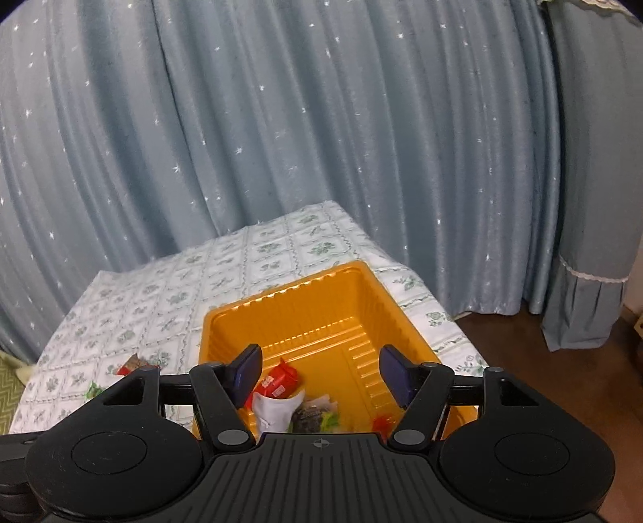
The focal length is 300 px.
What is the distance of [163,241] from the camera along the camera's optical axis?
85.6 cm

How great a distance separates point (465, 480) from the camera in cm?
4.1

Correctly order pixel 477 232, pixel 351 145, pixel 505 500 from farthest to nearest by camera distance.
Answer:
pixel 477 232
pixel 351 145
pixel 505 500

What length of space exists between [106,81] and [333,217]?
78.8 cm

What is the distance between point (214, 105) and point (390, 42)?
51.4 cm

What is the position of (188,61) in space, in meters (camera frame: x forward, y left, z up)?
(0.572, 0.341, 0.560)

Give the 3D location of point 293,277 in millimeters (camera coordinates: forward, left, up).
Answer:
(509, 45, 2)

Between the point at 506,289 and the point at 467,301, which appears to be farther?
the point at 467,301

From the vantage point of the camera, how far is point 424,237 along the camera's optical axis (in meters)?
0.95

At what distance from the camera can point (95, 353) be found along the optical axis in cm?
45.3

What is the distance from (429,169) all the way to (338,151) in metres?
0.27

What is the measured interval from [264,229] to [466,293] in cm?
95.6

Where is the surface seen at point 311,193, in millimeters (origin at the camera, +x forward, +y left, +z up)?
(807, 25, 234)

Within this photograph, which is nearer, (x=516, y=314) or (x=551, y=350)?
(x=551, y=350)

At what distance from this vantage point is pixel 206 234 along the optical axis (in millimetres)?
797

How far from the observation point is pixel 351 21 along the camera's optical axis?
0.62 m

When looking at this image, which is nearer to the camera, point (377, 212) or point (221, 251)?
point (221, 251)

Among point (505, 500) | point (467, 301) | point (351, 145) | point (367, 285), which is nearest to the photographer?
point (505, 500)

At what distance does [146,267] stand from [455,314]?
4.114 feet

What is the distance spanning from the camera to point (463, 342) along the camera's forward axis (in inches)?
11.96

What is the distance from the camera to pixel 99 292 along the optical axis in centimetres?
69.9

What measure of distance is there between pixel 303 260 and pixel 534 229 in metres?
1.04

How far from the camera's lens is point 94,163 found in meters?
0.65
